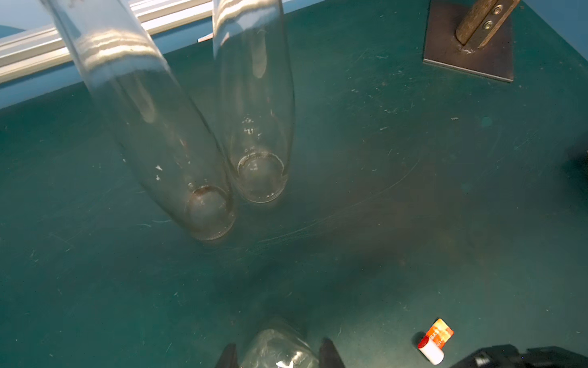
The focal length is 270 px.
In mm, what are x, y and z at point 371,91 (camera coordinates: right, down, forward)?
(121, -135, 441)

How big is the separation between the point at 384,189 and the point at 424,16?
33.8 centimetres

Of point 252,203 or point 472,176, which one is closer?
point 252,203

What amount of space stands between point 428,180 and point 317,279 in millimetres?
206

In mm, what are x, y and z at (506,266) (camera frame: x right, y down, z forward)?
(268, 98, 357)

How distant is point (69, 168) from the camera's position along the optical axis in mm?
343

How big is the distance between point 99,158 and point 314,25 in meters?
0.400

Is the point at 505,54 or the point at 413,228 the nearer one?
the point at 413,228

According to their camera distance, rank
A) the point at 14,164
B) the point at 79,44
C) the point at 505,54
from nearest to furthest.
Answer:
the point at 79,44 → the point at 14,164 → the point at 505,54

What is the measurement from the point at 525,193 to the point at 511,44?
0.258m

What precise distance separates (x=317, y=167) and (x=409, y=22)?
32.6 cm

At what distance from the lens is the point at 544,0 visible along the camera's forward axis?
1.822 ft

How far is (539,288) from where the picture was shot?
35.2 cm

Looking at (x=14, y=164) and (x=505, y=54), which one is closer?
(x=14, y=164)

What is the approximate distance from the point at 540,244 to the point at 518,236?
2.9cm

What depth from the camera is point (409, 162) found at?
39.9cm

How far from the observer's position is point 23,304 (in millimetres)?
282

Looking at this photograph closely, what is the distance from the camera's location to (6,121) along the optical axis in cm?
36.0

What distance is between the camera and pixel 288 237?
0.340m

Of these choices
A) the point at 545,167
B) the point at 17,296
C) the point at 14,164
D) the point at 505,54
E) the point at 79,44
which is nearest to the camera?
the point at 79,44

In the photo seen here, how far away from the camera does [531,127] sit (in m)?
0.442

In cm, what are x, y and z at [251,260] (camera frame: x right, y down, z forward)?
(-5.2, 8.8, 32.5)

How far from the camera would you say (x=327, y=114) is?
1.371ft
